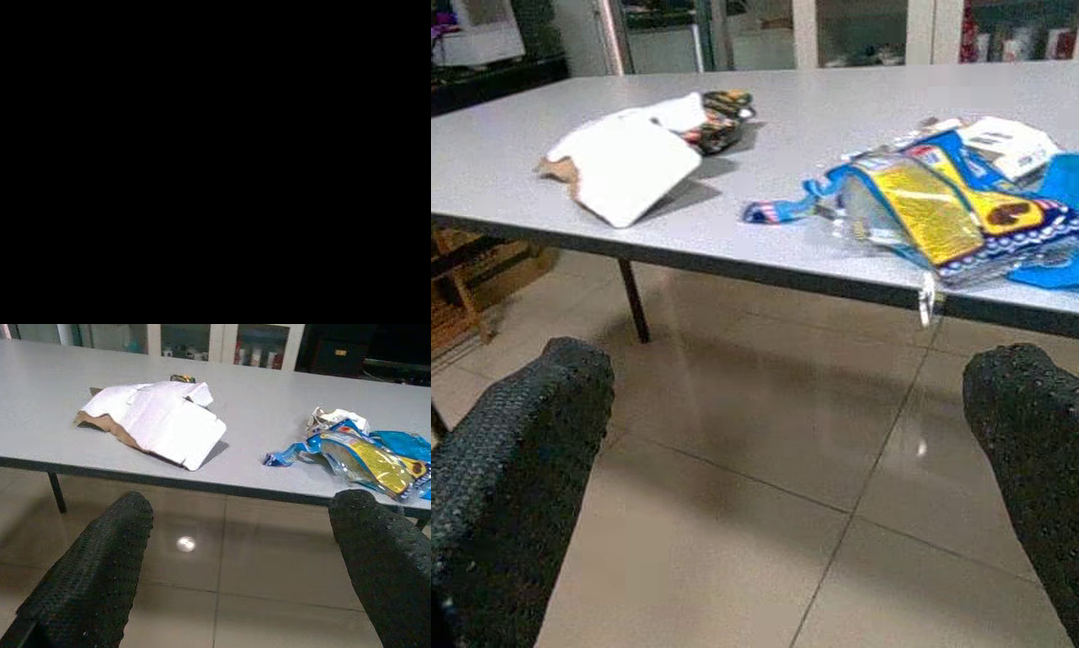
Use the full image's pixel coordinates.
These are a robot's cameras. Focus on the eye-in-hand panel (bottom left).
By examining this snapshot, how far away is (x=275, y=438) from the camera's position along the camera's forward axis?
470mm

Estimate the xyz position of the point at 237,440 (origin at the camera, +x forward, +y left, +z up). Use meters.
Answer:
(0.449, -0.034, 0.072)

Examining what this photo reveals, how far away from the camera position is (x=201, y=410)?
0.41m

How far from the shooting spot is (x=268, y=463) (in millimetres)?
398

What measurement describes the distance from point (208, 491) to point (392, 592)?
0.30 m

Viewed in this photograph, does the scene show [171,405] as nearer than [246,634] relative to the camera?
Yes

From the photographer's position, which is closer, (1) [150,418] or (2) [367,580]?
(2) [367,580]

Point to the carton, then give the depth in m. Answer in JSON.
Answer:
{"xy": [158, 416], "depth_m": 0.410}

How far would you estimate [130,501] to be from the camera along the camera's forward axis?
0.09 metres

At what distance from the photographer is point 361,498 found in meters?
0.09

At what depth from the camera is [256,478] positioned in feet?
1.20

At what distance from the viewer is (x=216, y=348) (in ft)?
4.19

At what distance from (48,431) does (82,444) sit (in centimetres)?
6.8

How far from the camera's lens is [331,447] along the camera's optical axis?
1.258 feet

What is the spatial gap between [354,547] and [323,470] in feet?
1.09

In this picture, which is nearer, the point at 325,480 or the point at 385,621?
the point at 385,621

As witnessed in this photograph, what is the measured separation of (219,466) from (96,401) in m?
0.24

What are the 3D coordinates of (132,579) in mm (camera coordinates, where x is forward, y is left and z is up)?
(81, 24, -27)
